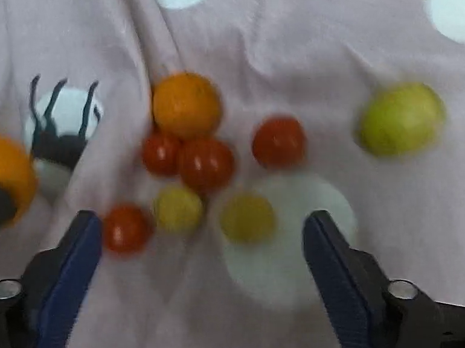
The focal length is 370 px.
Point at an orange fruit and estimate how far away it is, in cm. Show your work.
Pixel: (185, 99)
Edges: (153, 113), (219, 98)
Apparent size = √((219 - 153)² + (113 - 98)²) = 68 px
Real size ≈ 4.1 cm
Distance = focal length × real size / apparent size = 370 × 4.1 / 68 = 22.3 cm
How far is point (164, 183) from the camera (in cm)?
22.0
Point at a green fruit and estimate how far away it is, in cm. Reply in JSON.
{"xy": [403, 117], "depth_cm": 16.1}
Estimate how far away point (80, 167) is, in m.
0.205
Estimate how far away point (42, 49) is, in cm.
24.6
